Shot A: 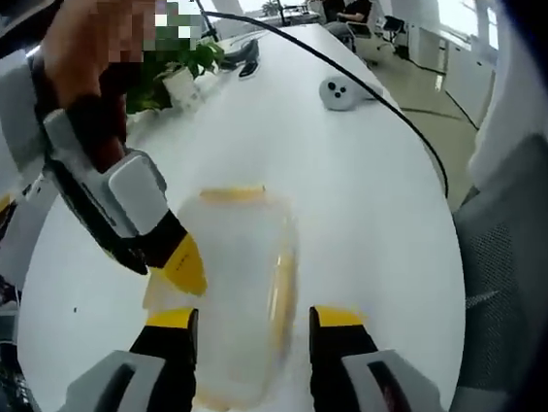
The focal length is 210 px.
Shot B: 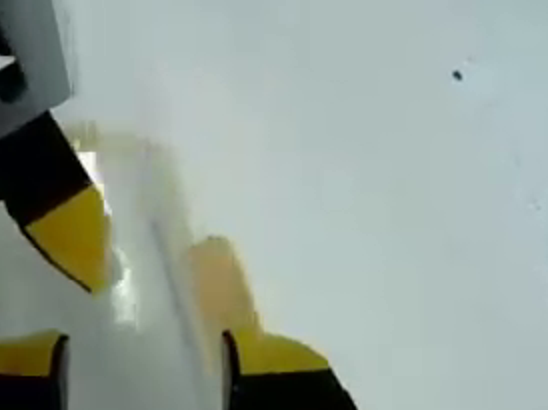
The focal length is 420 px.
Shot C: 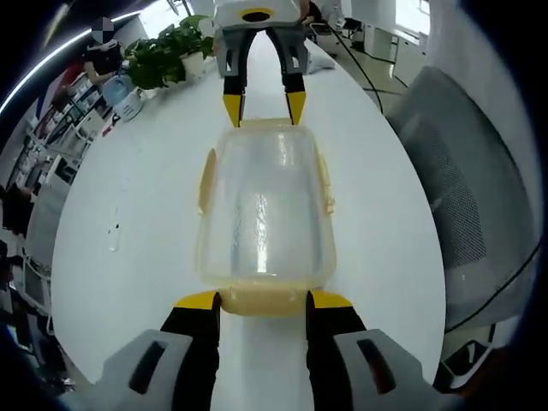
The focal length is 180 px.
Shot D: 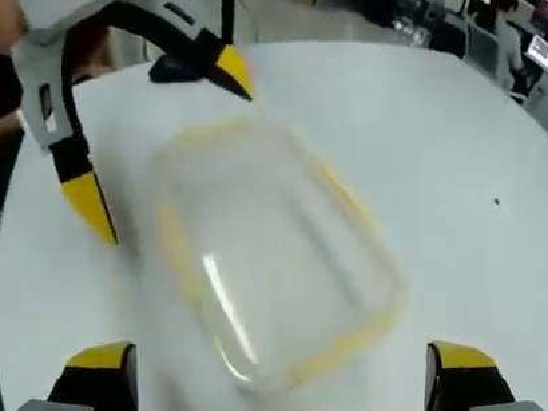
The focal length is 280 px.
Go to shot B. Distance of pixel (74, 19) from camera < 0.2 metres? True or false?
false
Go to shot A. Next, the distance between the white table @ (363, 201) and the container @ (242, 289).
About 0.172 metres apart.
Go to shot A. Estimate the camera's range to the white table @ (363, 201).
Close to 0.233 metres.
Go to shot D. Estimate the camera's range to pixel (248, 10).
Roughly 3.270 metres from the viewpoint.
